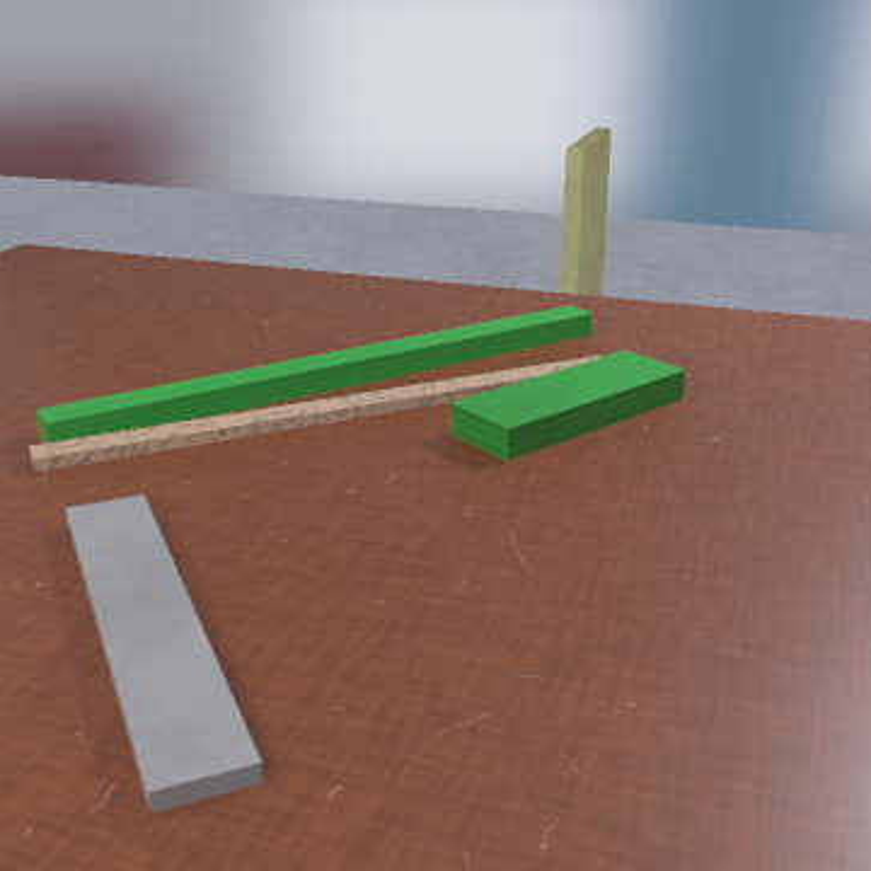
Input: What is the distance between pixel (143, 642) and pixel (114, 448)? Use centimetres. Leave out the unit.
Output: 14.1
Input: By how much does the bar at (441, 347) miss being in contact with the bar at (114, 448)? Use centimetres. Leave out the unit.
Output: 0.5
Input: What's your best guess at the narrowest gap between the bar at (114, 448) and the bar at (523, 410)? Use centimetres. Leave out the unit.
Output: 0.6
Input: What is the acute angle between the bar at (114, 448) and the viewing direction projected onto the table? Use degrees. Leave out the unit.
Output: 66
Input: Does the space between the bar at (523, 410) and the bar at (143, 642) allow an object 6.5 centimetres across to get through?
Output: Yes.
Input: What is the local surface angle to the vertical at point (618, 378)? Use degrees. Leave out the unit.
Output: 88
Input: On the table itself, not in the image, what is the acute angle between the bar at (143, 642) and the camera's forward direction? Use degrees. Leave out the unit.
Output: 23
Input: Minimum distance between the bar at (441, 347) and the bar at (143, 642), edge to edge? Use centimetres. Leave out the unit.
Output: 6.6
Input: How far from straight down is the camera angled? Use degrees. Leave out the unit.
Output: 67
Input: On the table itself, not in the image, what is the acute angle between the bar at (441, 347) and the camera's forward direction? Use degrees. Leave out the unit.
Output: 58
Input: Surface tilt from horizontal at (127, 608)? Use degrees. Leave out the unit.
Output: 0
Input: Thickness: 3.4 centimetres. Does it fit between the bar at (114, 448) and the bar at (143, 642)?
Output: Yes.
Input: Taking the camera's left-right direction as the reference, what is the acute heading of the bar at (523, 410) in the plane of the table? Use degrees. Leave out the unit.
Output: 39
